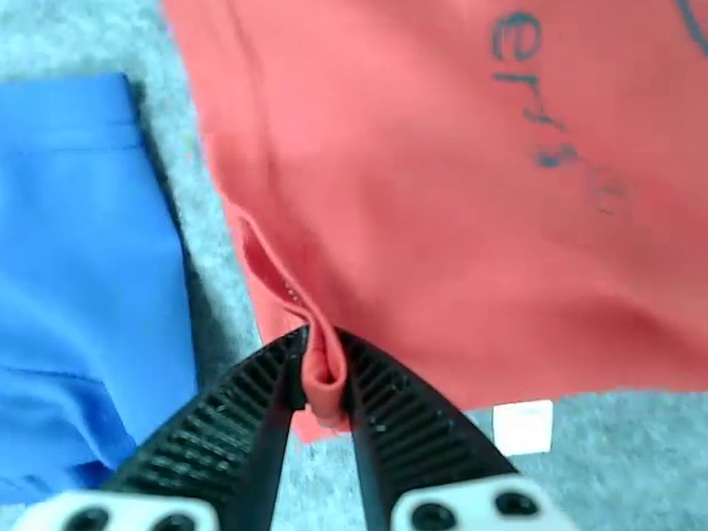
Query: From where this photo was taken, how far away is pixel (107, 257)?
a) 31.9 cm b) 15.3 cm c) 138.0 cm d) 66.4 cm
Result: b
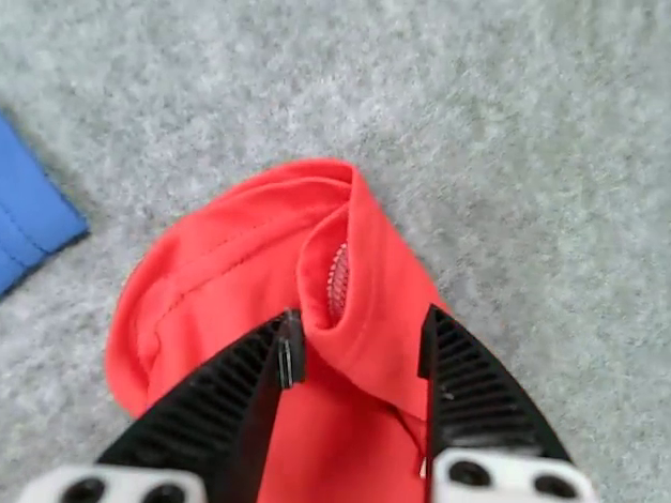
Query: From where this photo was taken, how far away is pixel (468, 229)?
a) 67.8 cm b) 16.1 cm c) 7.8 cm d) 33.0 cm
Result: b
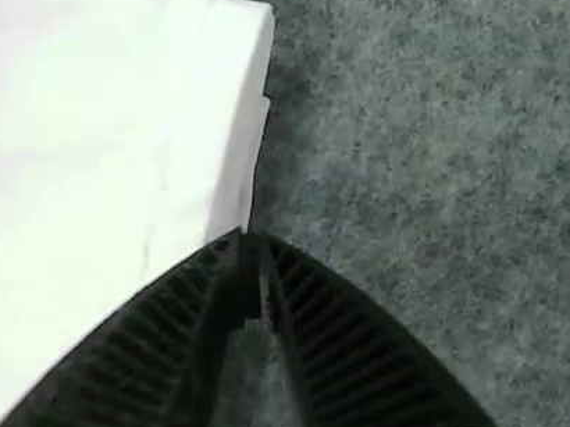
Query: From where this photo was taken, how far away is pixel (438, 377)?
a) 29.0 cm b) 9.2 cm c) 51.6 cm d) 16.3 cm
Result: b
